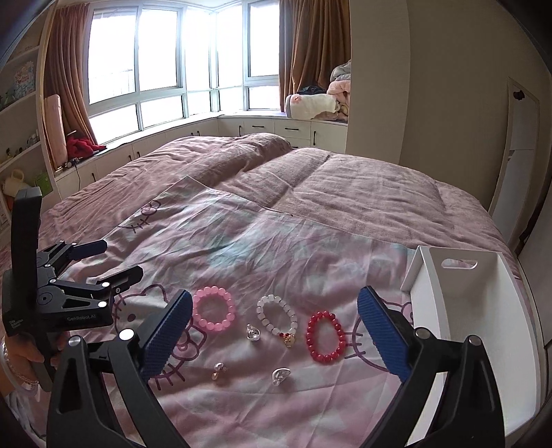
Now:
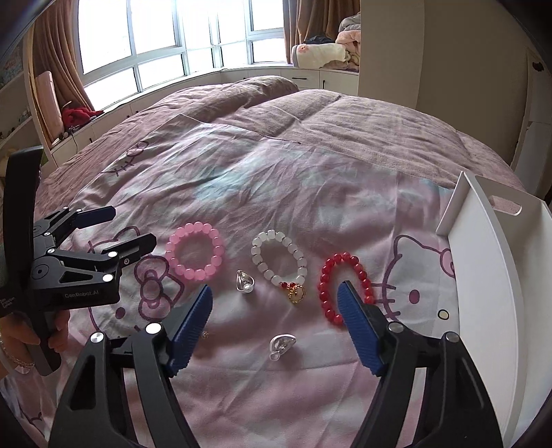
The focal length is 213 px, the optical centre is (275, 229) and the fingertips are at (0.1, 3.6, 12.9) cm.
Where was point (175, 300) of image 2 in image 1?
[200, 345]
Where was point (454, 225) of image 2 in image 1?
[415, 283]
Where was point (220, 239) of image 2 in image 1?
[233, 300]
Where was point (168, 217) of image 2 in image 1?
[188, 280]
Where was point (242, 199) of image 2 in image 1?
[247, 268]
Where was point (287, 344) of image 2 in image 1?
[285, 374]
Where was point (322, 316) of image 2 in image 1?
[308, 355]
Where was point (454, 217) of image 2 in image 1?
[414, 278]
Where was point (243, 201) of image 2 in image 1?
[249, 270]
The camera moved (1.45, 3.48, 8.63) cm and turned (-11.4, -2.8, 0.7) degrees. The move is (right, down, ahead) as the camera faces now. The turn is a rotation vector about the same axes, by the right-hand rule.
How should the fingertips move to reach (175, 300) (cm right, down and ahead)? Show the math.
Match in image 1: (200, 345)
Lens distortion: noticeable, but triangulation still works here
With the camera's turn undone = (200, 345) rotated by (11.4, 2.8, -0.7) degrees = (218, 294)
Disparity in x = 218 - 175 = 43 px
Pixels from centre = 218 - 275 = -57 px
Depth = (focal length · move right - pixels from centre · move ahead) / disparity = (213 · 1.45 - (-57) · 8.63) / 43 = (308.85 - (-491.91)) / 43 = 800.76 / 43 = 18.6 cm
Right of the camera ≈ -10.0 cm
Down from the camera ≈ 7.1 cm
From the fingertips = (right, down, depth) - fingertips = (-10.0, 7.1, 18.6) - (0.1, 3.6, 12.9) = (-10.1, 3.5, 5.7) cm
Would the fingertips close on that exact spot? no
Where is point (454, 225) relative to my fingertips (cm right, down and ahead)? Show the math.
Match in image 1: (415, 283)
Lens distortion: too large to triangulate
Estimated depth ≈ 19.6 cm
Right of the camera ≈ 22.5 cm
Down from the camera ≈ -0.4 cm
From the fingertips = (right, down, depth) - fingertips = (22.5, -0.4, 19.6) - (0.1, 3.6, 12.9) = (22.4, -4.0, 6.7) cm
Would the fingertips close on that exact spot? no
